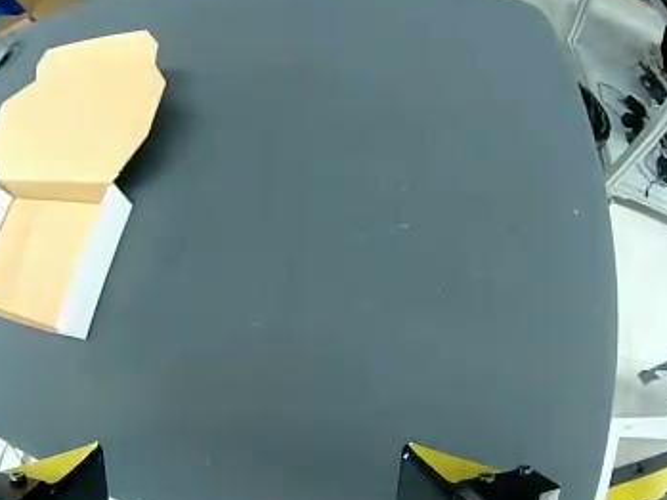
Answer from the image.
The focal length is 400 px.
Measured from the camera, point (404, 294) is 32 centimeters away.
In terms of distance to the camera, between point (360, 125) and point (127, 478) the larger belongs to point (360, 125).
Between point (511, 333) and point (467, 145), the nearer to the camera turns out to be point (511, 333).
As far as I can tell, point (333, 147) is 37 centimeters from the camera.
